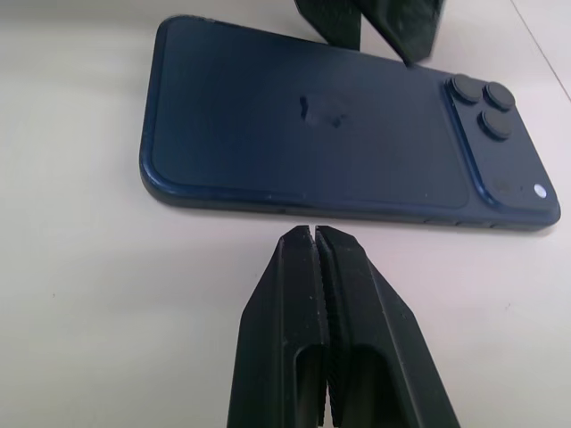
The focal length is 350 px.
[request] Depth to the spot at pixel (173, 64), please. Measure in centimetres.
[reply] The camera is 13.0 centimetres from the spot at pixel (173, 64).
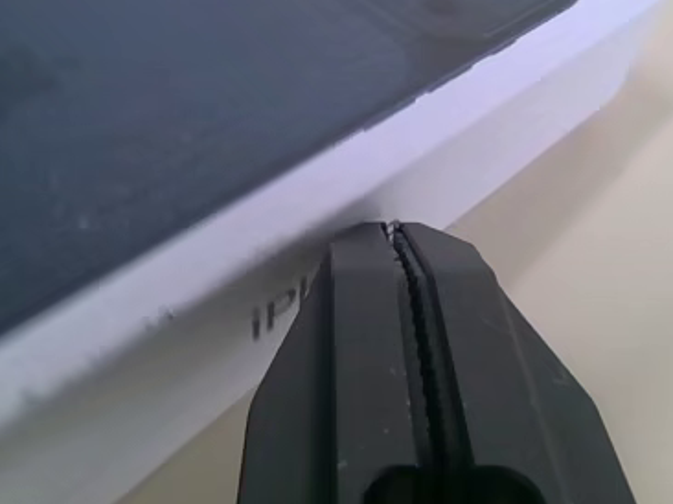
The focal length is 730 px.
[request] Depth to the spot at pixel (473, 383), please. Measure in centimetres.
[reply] The camera is 6.5 centimetres from the spot at pixel (473, 383).
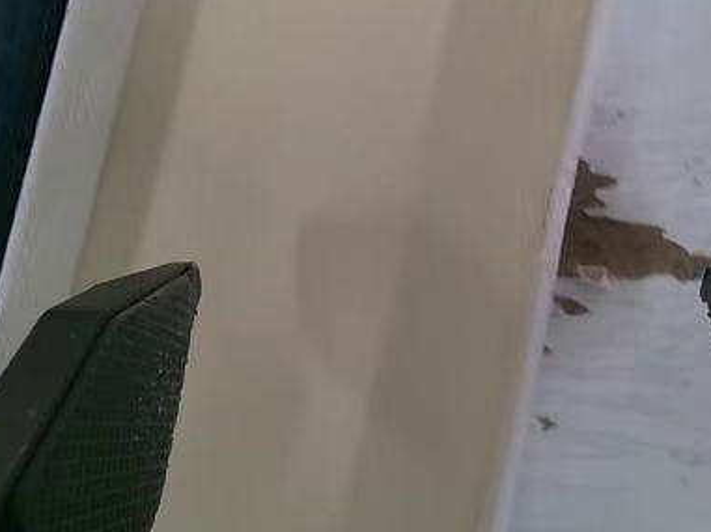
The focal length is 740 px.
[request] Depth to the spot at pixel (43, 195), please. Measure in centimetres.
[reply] The camera is 11.6 centimetres from the spot at pixel (43, 195).
